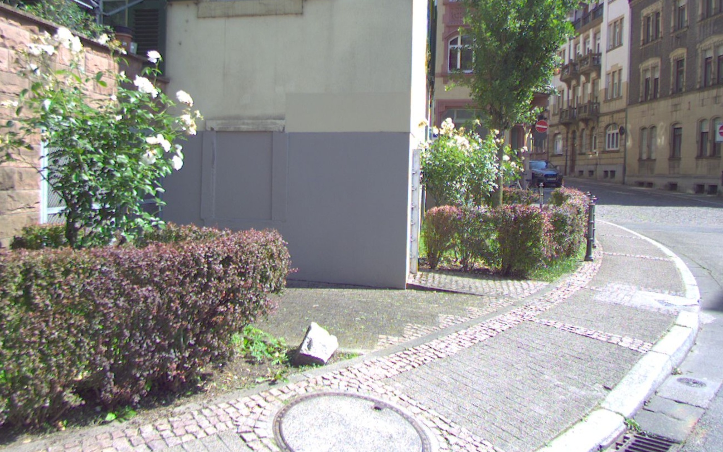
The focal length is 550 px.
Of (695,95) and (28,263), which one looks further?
(695,95)

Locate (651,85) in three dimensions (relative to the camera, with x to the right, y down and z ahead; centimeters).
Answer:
(1844, -872, 3682)

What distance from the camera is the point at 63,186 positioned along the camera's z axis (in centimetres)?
305

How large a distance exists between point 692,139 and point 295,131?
30848mm

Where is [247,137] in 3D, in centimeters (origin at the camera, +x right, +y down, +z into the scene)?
(-137, -101, 644)

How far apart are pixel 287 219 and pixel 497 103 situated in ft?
23.8

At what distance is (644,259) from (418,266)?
416 cm

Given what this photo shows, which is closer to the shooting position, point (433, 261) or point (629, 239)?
point (433, 261)

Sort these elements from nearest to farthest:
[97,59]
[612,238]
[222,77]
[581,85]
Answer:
1. [97,59]
2. [222,77]
3. [612,238]
4. [581,85]

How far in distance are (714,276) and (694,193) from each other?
23907 millimetres

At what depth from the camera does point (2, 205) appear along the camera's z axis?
159 inches

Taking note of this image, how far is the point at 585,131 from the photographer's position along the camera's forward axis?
44.6 metres

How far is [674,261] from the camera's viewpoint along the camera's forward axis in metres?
9.23

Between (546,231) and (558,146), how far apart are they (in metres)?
45.9

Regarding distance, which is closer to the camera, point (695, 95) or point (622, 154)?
point (695, 95)

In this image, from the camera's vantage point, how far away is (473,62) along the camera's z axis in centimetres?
1192

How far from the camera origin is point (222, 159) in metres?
6.52

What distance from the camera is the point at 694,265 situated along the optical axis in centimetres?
989

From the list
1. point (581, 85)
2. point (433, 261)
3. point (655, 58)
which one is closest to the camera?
point (433, 261)

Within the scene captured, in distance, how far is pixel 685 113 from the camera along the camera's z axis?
1239 inches

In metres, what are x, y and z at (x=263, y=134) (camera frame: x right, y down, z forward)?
(-1.16, -1.05, 6.44)

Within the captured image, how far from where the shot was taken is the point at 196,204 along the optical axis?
6.60m

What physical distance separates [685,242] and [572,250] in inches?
226
